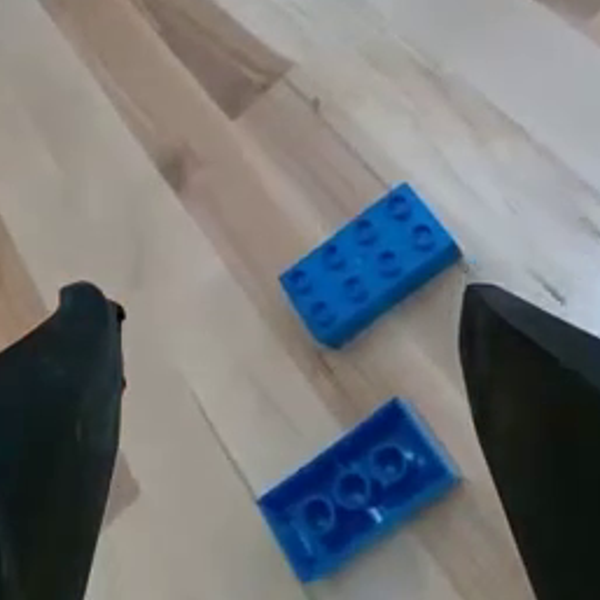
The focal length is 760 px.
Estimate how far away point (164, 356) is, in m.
0.341
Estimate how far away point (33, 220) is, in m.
0.408
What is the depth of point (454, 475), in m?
0.252
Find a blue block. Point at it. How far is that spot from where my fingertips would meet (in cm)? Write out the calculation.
Where the fingertips would meet: pixel (291, 325), depth ≈ 10.9 cm
Blue block: pixel (384, 470), depth ≈ 26.6 cm
Ahead = object depth − fingertip depth = 26.6 − 10.9 = 15.7 cm
Right of the fingertips ≈ 4.8 cm
Down from the fingertips ≈ 7.8 cm
Distance = √(ahead² + right² + down²) = √(15.7² + 4.8² + 7.8²) = 18.2 cm
